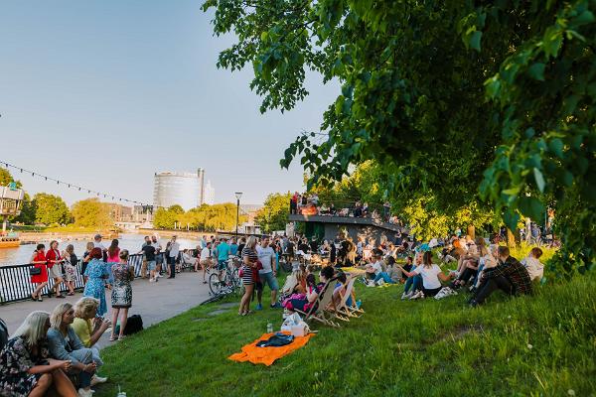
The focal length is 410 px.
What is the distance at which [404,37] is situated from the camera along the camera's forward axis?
3799 mm

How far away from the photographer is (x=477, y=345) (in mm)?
4793

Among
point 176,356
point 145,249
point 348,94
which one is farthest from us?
point 145,249

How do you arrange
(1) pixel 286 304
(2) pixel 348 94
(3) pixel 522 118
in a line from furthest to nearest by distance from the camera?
1. (1) pixel 286 304
2. (2) pixel 348 94
3. (3) pixel 522 118

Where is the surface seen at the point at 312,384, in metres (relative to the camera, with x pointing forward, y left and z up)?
(4.95, -0.17, -2.25)

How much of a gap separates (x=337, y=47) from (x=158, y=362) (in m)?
5.77

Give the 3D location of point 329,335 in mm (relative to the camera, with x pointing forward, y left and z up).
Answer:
(6926, -529, -2324)

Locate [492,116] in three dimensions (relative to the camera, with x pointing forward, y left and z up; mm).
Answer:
(3197, -1514, 639)

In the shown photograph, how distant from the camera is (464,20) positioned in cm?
289

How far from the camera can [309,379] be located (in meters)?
5.06

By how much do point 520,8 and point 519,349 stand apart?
3.47m

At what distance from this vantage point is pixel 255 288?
1105 cm

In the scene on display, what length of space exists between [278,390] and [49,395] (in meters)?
2.54

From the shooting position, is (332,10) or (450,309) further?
(450,309)

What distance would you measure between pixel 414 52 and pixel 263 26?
6.01 m

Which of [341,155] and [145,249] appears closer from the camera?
[341,155]

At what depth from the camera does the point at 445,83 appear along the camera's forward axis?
4094 mm

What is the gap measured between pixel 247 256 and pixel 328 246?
49.0ft

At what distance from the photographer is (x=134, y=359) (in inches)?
269

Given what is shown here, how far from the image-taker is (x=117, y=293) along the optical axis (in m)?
8.21

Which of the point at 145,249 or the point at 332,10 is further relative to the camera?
the point at 145,249

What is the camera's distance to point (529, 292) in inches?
268

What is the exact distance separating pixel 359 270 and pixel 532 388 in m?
15.2
